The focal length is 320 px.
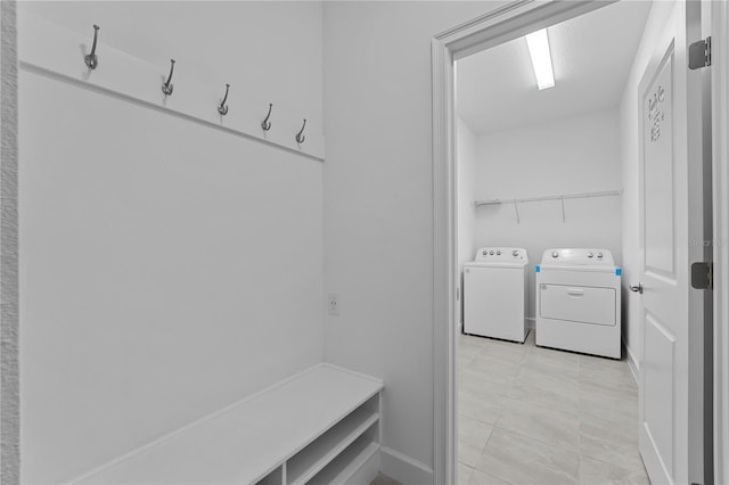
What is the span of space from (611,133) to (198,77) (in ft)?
13.2

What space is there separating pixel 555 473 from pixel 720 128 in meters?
1.52

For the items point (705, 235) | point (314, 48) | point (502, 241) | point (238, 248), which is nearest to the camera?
point (705, 235)

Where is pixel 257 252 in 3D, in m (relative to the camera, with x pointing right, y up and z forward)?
(-0.47, -0.04, 1.39)

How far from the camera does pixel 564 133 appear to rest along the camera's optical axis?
3.69 m

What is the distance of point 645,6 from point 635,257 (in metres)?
1.73

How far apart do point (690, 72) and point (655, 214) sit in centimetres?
58

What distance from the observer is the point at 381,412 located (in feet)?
4.86

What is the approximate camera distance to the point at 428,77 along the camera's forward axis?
1.37m

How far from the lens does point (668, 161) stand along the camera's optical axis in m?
1.19

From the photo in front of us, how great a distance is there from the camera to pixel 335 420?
1.19 metres

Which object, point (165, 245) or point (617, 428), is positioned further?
point (617, 428)

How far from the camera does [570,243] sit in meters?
3.62

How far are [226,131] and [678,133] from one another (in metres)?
1.65

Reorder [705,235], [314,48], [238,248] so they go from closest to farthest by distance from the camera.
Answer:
1. [705,235]
2. [238,248]
3. [314,48]

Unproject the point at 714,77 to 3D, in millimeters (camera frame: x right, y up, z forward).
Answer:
(969, 455, 876)

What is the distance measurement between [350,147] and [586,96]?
115 inches

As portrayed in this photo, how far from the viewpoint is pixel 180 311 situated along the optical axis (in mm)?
1129

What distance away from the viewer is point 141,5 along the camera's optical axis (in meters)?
1.04

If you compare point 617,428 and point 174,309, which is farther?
point 617,428

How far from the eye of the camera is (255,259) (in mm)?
1376

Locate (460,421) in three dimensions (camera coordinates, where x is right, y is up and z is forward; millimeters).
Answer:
(577, -1076, 1900)

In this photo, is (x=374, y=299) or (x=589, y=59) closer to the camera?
(x=374, y=299)
